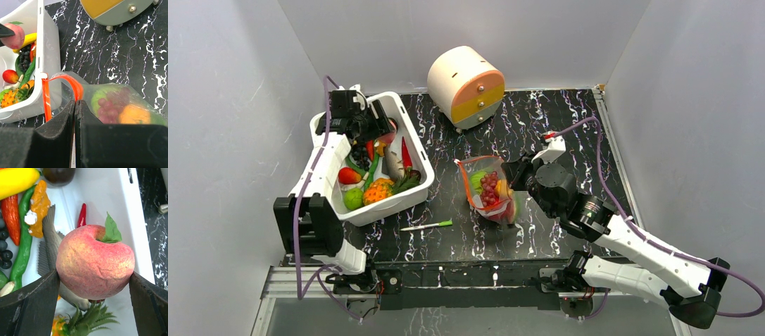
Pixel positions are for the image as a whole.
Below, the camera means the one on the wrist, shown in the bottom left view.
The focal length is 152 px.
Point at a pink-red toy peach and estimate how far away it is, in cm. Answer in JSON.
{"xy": [94, 262], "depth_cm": 11.2}
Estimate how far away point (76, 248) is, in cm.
11.7
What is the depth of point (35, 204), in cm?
23.8
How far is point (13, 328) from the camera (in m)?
0.064
